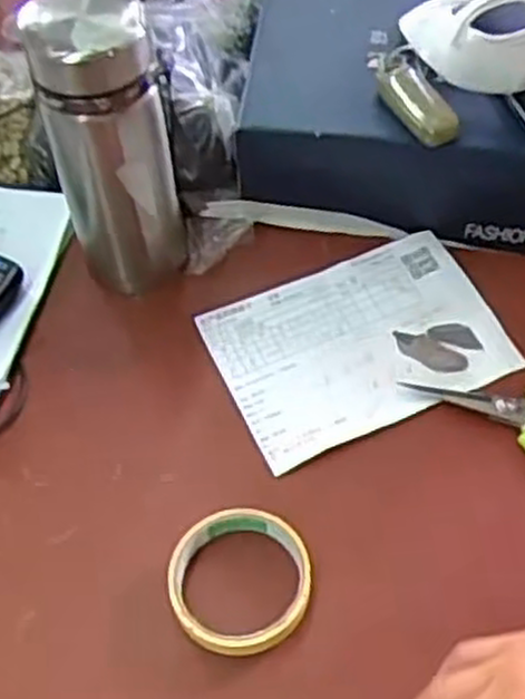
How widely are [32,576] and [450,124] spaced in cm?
42.0

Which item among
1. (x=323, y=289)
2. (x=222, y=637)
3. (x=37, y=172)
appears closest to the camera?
(x=222, y=637)

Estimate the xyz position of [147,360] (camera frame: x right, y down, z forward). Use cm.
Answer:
(-8.7, 0.8, 68.9)

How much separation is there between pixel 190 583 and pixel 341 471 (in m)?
0.124

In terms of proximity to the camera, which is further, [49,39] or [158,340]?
[158,340]

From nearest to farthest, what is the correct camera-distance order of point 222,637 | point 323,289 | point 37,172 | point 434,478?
point 222,637 < point 434,478 < point 323,289 < point 37,172

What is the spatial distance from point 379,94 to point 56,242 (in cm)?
28.2

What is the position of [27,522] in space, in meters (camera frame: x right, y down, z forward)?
(-0.151, 0.111, 0.589)

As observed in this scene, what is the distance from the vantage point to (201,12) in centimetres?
86.1

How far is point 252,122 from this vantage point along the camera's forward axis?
66.8cm

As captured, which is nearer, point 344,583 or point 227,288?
point 344,583

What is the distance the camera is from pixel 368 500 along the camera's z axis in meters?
0.590

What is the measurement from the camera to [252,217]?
722mm

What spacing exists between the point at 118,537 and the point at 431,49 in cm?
42.5

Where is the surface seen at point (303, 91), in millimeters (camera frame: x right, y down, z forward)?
(32, -197, 681)

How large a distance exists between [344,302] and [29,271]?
0.818 feet

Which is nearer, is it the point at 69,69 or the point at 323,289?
the point at 69,69

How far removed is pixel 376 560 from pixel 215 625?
10.8cm

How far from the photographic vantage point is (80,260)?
2.393 feet

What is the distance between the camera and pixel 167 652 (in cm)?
54.2

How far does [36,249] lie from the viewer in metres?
0.730

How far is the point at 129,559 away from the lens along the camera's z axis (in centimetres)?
56.9

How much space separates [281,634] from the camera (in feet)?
1.774
